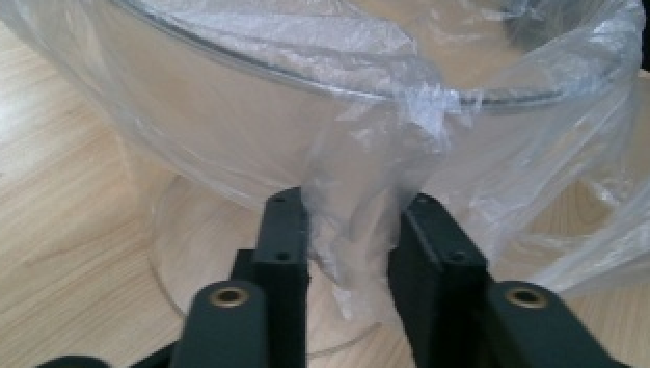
ok so the spot at pixel (123, 152) and the spot at pixel (547, 333), which one is further away from the camera in this shot
spot at pixel (123, 152)
How far is the spot at pixel (601, 321) located from the spot at pixel (414, 190) (m)? A rough figure will do. Just the number.
0.22
Quick one: depth of the spot at pixel (393, 292) (m)? A rough figure will do. Just the number.
0.10
What is the distance between the camera and the spot at pixel (601, 321) (m)? A rough figure will do. Just the number.
0.26
Tell me the distance from the viewpoint to the spot at pixel (414, 190). I need it in m. A rough figure will do. Just the number.
0.10
